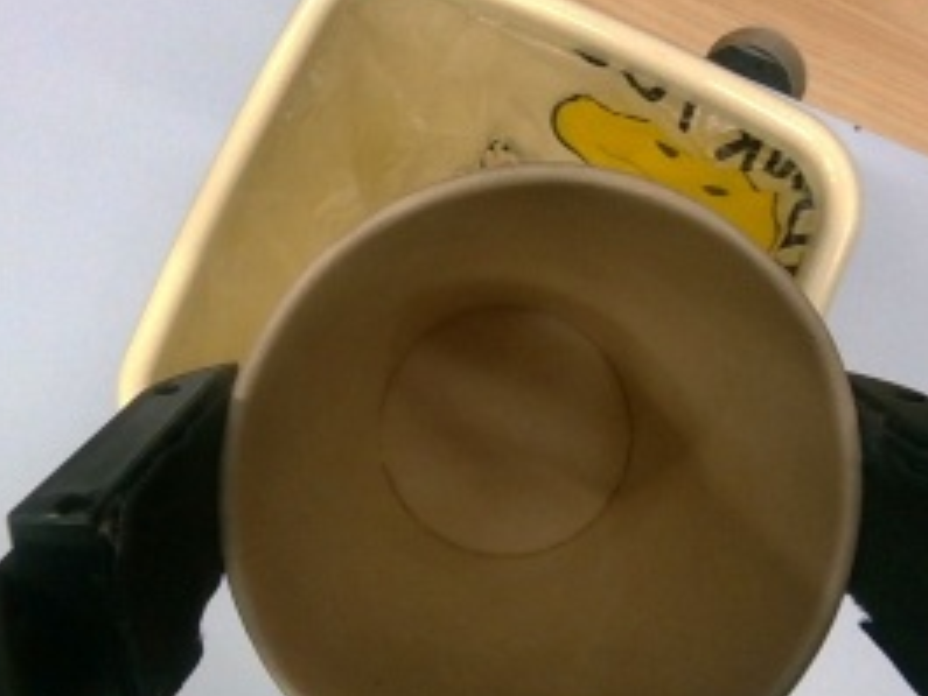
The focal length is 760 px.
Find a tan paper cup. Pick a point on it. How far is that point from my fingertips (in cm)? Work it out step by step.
Where the fingertips would meet: at (507, 421), depth ≈ 11.2 cm
Tan paper cup: at (544, 498), depth ≈ 16.1 cm
Ahead = object depth - fingertip depth = 16.1 - 11.2 = 4.9 cm
Right of the fingertips ≈ 1.2 cm
Down from the fingertips ≈ 1.9 cm
Total distance = √(ahead² + right² + down²) = √(4.9² + 1.2² + 1.9²) = 5.4 cm
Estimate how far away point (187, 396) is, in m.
0.085
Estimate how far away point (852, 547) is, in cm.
8.1
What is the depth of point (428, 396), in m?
0.163
